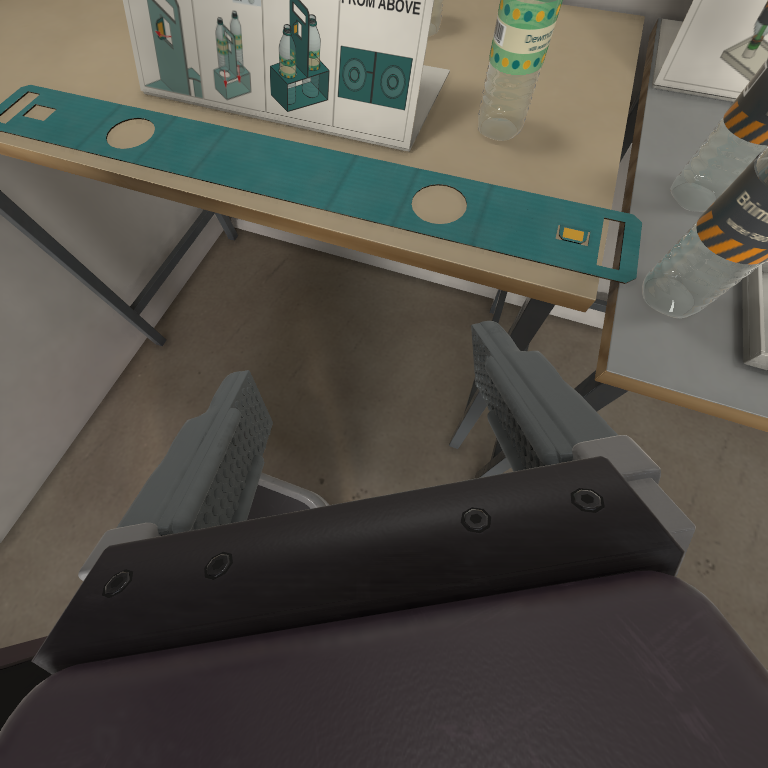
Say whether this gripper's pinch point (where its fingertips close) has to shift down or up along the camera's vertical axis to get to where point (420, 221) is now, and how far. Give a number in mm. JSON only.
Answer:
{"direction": "up", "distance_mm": 188}

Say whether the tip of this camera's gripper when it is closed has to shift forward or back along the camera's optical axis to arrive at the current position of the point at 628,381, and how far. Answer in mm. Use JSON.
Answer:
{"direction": "forward", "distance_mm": 203}

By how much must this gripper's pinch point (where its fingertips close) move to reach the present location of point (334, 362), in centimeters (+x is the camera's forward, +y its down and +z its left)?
(111.0, -7.1, 16.2)

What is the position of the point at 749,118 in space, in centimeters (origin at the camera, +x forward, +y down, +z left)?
(34.6, -24.9, -34.3)

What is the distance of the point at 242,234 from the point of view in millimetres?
1508

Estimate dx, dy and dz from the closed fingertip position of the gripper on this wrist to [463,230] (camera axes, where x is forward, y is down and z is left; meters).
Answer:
(0.273, -0.175, -0.100)

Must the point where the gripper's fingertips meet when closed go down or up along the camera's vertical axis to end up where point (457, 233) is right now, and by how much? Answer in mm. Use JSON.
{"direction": "up", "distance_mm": 171}

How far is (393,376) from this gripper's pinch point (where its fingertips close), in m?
1.084

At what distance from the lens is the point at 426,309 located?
134.0cm

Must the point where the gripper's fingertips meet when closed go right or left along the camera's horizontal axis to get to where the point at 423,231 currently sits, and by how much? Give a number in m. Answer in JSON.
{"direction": "right", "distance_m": 0.053}

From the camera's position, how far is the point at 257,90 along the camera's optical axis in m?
0.498

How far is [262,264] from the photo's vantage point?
1.443 m

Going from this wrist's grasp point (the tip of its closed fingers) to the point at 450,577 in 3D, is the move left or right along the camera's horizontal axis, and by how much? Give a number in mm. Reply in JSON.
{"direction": "right", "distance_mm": 17}

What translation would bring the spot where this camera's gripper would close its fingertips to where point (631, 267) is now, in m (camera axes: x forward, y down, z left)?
(0.246, -0.123, -0.276)

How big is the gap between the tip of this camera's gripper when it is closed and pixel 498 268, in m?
0.312

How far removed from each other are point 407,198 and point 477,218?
0.089 m

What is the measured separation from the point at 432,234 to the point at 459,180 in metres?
0.096

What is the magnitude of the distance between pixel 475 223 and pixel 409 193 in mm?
92

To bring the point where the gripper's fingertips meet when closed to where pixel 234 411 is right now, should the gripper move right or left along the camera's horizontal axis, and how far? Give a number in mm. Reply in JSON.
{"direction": "left", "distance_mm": 43}

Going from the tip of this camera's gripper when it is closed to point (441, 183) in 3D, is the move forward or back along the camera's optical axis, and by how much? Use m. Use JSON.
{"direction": "forward", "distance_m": 0.305}
